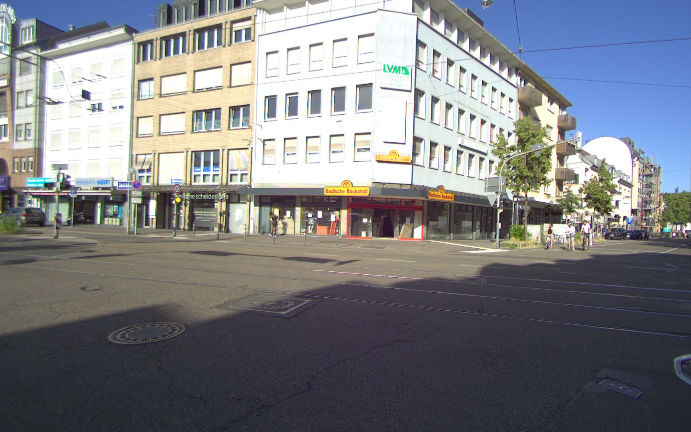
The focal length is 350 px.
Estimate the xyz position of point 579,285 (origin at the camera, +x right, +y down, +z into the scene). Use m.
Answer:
(5.32, 1.48, 8.14)

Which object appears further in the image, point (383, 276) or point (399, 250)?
point (399, 250)

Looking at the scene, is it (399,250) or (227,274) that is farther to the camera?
(399,250)

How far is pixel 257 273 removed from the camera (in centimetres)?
799

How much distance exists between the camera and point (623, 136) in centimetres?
7828

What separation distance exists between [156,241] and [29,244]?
431cm

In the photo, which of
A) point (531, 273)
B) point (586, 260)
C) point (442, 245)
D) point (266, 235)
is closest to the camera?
point (531, 273)

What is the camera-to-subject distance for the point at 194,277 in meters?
7.25

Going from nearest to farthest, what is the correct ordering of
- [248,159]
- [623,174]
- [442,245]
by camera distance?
[442,245] < [248,159] < [623,174]

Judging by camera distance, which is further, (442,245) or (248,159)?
(248,159)

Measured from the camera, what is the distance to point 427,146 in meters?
24.9

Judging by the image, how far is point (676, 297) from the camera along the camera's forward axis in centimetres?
723

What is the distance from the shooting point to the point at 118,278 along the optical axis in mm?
6944

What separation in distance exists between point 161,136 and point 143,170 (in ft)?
12.1

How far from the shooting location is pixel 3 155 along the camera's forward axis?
124 feet

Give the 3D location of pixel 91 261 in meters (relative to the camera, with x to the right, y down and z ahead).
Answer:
(-6.33, 1.03, 8.76)

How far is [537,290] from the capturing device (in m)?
7.35

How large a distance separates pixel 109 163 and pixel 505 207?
37181mm

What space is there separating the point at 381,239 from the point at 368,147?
585 cm

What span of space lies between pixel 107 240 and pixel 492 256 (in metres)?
15.5

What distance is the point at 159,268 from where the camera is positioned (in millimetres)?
8087

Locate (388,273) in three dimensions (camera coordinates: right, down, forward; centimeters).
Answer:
(102, 132, 899)

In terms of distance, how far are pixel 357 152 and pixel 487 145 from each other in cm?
1410
